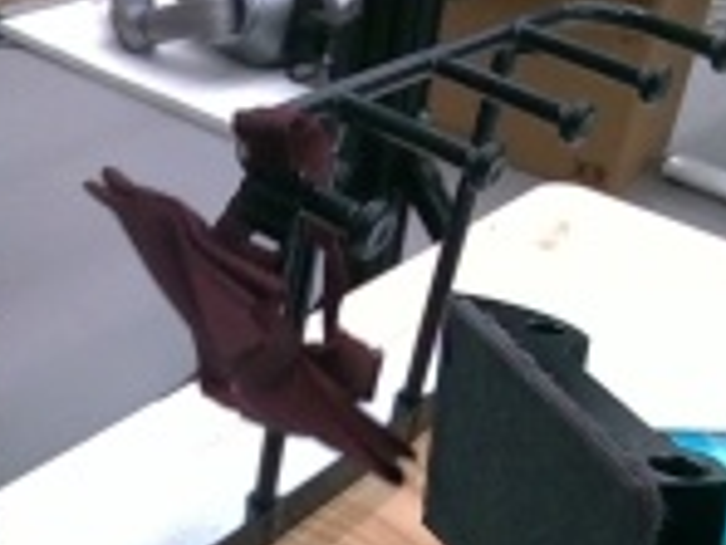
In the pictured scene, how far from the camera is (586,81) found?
2048 mm

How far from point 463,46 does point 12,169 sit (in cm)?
179.2

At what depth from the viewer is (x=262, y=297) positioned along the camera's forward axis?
26.0 cm

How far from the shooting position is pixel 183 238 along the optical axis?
0.245m

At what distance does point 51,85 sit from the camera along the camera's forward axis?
235.4 centimetres

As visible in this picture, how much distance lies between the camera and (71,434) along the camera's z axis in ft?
4.514

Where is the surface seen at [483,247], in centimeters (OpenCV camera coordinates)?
(6.5, -1.3, 65.3)

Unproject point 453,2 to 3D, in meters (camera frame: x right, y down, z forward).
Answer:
(0.156, -0.508, 2.138)

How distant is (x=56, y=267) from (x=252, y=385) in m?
1.517

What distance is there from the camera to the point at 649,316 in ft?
1.954

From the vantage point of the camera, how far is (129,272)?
1.737m

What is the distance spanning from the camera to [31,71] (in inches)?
95.14

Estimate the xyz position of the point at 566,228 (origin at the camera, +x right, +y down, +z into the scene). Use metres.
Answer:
(0.117, -0.025, 0.691)

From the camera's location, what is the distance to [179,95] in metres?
2.289
